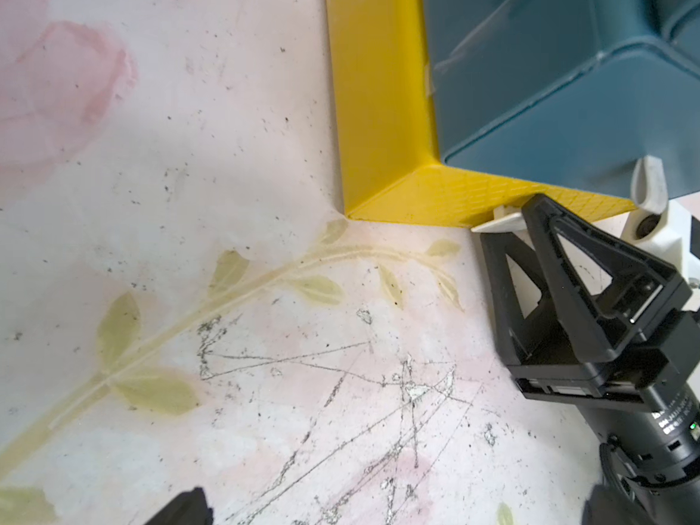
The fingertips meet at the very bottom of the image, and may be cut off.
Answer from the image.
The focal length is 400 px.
shift to point the jaws at the yellow lowest drawer seen at [400, 185] - Right: 0.1 cm; up: 4.7 cm
the yellow lowest drawer seen at [400, 185] forward offset from fingertips along the tool axis - 10.9 cm
